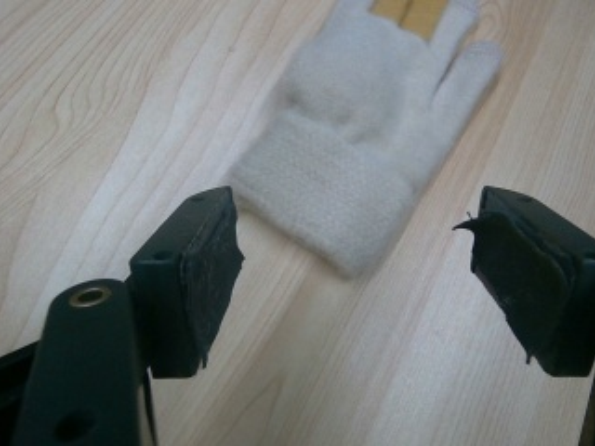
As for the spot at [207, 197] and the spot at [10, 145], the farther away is the spot at [10, 145].
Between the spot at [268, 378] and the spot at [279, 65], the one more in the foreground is the spot at [268, 378].
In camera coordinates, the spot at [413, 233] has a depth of 193 mm.
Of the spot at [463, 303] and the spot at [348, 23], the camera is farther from the spot at [348, 23].
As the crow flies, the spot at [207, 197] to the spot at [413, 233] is 121 mm.
